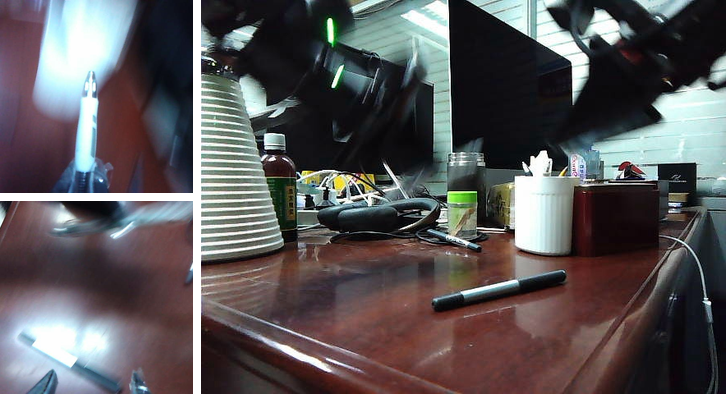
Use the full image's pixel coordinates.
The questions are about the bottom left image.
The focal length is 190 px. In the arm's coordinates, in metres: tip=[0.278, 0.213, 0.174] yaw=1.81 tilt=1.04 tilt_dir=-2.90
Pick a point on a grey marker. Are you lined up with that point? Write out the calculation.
Grey marker: pixel (70, 361)
Going straight down, the gripper lands at: (103, 390)
Gap right in the picture ≈ -0.039 m
Gap up in the picture ≈ 0.030 m
Picture right, in the arm's axes = (cos(yaw), sin(yaw)) = (cos(1.81), sin(1.81)) = (-0.237, 0.972)
Picture up, in the arm's axes = (-sin(yaw), cos(yaw)) = (-0.972, -0.237)
Move = gap right * picture right + gap up * picture up = -0.039 * (-0.237, 0.972) + 0.030 * (-0.972, -0.237) = (-0.020, -0.045) m
Goal = tip + move = (0.278, 0.213) + (-0.020, -0.045) = (0.258, 0.168) m
Distance to move = sqrt((-0.020)^2 + (-0.045)^2) = 0.049 m
Lined up (within 0.02 m)? 0.049 >= 0.02, so no
